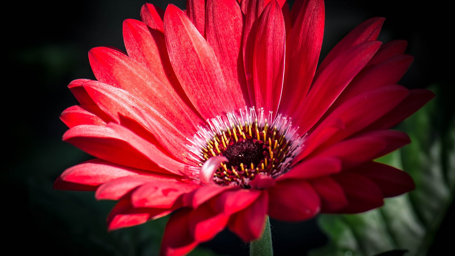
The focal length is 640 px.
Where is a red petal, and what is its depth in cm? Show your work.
Location: (354, 116)
Edge pixels: (295, 158), (402, 87)
Apparent size = √((402 − 295)² + (158 − 87)²) = 128 px
Actual size ≈ 2.9 cm
Depth = focal length × actual size / apparent size = 640 × 2.9 / 128 = 14.5 cm
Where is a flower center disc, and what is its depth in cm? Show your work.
Location: (247, 153)
Edge pixels: (203, 162), (289, 145)
Apparent size = √((289 − 203)² + (162 − 145)²) = 88 px
Actual size ≈ 2.7 cm
Depth = focal length × actual size / apparent size = 640 × 2.7 / 88 = 19.6 cm
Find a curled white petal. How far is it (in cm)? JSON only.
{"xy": [210, 169], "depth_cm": 15.1}
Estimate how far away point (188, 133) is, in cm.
19.4
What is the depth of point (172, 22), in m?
0.174
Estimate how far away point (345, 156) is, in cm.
13.6
